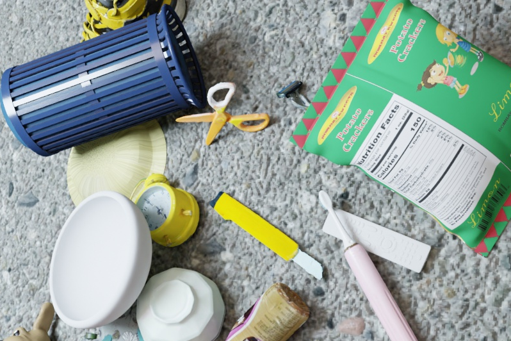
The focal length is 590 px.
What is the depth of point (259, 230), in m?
0.747
